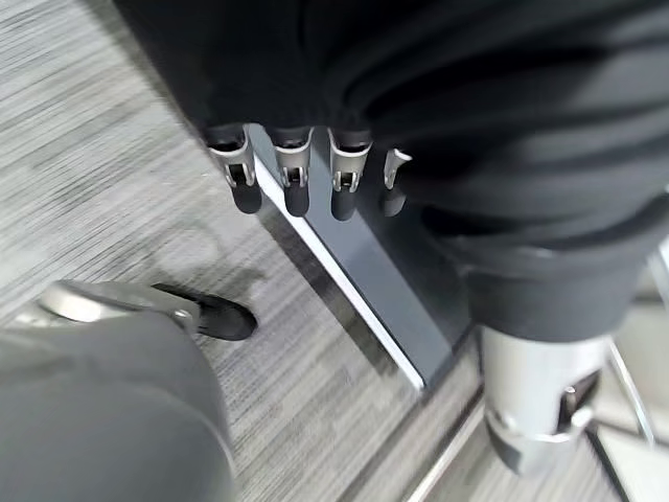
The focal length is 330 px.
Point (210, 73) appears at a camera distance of 3 inches.
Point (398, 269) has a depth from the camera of 22 inches.
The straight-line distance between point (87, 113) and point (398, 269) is 22 inches.
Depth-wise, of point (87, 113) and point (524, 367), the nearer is point (524, 367).
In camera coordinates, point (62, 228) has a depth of 20 inches.
